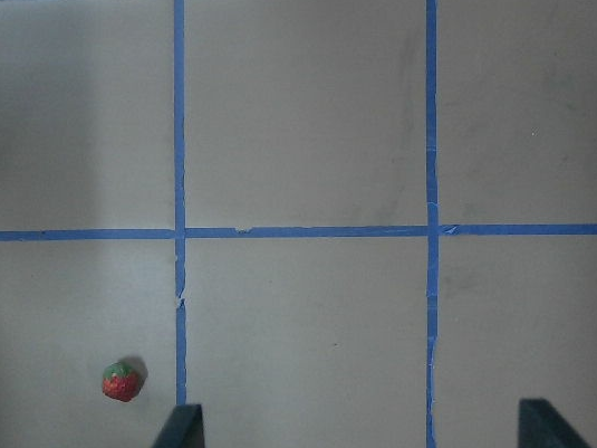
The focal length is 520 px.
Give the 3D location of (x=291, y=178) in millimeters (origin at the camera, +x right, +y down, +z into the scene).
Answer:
(-6, -44, 502)

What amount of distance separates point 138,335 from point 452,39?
0.417 m

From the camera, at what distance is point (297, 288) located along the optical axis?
1.641 ft

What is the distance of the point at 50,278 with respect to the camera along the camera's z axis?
0.524 meters

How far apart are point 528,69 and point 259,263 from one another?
315 millimetres

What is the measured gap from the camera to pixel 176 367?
0.510m

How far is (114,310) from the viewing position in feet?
1.696

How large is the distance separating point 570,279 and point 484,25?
0.254 m

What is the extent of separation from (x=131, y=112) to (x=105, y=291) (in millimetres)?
178

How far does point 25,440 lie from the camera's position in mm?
523

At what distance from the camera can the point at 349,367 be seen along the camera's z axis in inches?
19.45

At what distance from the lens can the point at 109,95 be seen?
20.50 inches

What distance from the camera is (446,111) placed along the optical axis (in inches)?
19.23

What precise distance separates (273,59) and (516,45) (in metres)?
0.231

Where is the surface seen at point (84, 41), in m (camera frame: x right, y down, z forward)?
(-0.213, -0.181, 0.524)

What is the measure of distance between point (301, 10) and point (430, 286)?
0.961 feet

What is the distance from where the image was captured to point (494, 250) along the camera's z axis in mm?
483

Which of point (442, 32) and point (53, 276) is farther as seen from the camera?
point (53, 276)

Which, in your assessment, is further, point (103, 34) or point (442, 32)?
point (103, 34)

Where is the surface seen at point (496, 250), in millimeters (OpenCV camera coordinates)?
(187, 25, 483)
